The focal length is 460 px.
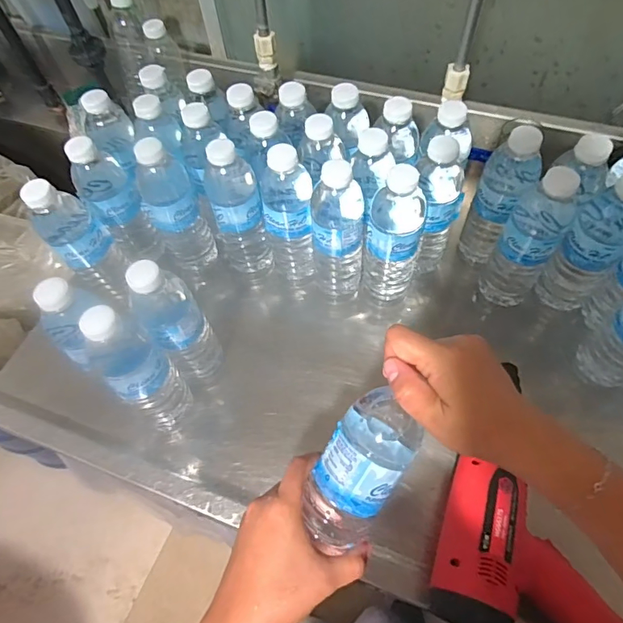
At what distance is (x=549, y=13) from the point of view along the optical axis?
600 mm

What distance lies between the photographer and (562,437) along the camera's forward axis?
29.5 centimetres

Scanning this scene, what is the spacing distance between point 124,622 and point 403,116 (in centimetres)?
138.4

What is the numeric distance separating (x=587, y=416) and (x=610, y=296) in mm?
151

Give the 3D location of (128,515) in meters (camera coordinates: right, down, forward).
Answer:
(-0.538, 0.600, 1.341)

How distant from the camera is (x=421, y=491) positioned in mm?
502

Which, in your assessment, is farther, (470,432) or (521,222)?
(521,222)

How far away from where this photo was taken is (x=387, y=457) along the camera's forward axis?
0.33m

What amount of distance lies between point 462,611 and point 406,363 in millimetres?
252

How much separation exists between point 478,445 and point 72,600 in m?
1.41

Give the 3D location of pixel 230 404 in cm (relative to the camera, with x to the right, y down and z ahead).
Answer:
(-10.1, 11.6, 56.5)

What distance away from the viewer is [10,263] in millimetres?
708

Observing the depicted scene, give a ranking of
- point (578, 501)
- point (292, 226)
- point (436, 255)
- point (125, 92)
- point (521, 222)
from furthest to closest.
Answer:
point (125, 92), point (436, 255), point (292, 226), point (521, 222), point (578, 501)

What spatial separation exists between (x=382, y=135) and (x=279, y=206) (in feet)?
0.45

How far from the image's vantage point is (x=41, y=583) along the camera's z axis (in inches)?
49.41

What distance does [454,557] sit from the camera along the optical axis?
0.41m

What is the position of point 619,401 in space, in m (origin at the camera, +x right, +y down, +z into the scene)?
(0.359, 0.105, 0.532)

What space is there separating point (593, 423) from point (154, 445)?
1.734ft

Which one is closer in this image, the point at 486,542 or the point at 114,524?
the point at 486,542

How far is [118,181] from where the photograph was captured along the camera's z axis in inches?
21.48

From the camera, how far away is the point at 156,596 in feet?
3.95

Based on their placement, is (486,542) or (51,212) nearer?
(486,542)

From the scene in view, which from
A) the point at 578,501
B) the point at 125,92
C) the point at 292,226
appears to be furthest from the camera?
the point at 125,92
